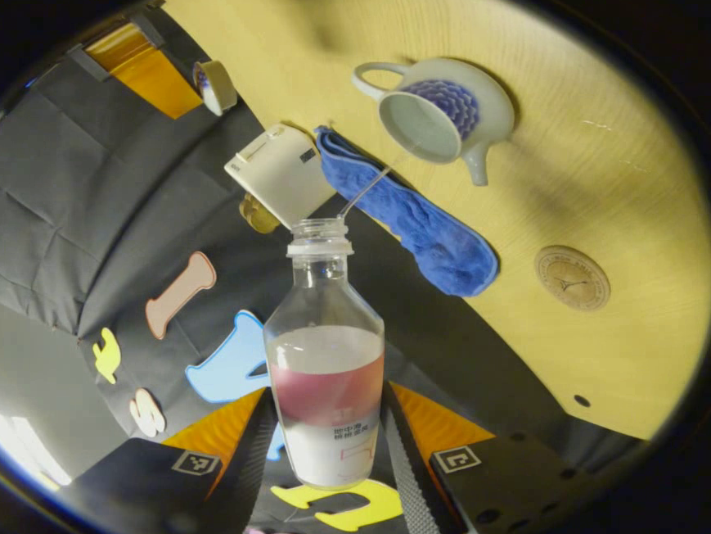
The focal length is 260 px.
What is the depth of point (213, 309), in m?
0.56
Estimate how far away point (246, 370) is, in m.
0.53
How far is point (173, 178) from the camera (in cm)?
54.2
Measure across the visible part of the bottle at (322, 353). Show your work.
Real span: about 5.5 cm
Opposite edges: (266, 353), (384, 353)
Span in pixels = 384 - 266 = 118 px
